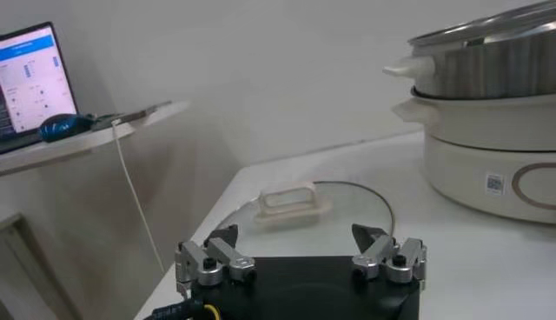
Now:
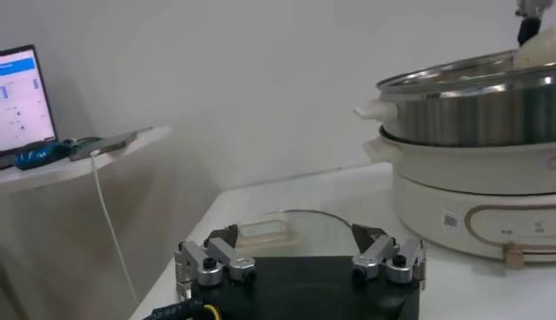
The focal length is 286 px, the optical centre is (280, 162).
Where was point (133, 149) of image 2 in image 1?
[153, 120]
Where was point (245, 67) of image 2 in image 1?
[263, 35]
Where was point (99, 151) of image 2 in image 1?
[120, 121]
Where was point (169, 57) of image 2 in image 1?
[185, 29]
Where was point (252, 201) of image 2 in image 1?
[274, 174]
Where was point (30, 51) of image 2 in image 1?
[48, 29]
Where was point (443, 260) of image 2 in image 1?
[486, 227]
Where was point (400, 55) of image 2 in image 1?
[431, 14]
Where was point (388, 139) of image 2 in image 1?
[423, 98]
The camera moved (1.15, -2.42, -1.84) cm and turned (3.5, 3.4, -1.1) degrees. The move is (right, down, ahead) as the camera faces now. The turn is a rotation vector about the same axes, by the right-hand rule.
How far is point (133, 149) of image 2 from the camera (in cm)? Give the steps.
Match in image 1: (153, 120)
Lens distortion: small
With the camera's turn undone = (153, 120) rotated by (-3.5, -3.4, 1.1) degrees = (134, 134)
Disparity in y = 134 - 149 = -15 px
Pixels from centre = 134 - 162 = -28 px
Depth = (focal length · move down - pixels from centre · move ahead) / disparity = (286 · (-2.42) - (-28) · (-1.84)) / (-15) = (-692.12 - 51.52) / (-15) = -743.64 / (-15) = 49.6 cm
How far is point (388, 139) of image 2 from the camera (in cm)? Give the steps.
Match in image 1: (423, 98)
Lens distortion: small
With the camera's turn undone = (423, 98) rotated by (-3.5, -3.4, 1.1) degrees = (402, 120)
Disparity in y = 120 - 139 = -19 px
Pixels from centre = 120 - 162 = -42 px
Depth = (focal length · move down - pixels from centre · move ahead) / disparity = (286 · (-2.42) - (-42) · (-1.84)) / (-19) = (-692.12 - 77.28) / (-19) = -769.4 / (-19) = 40.5 cm
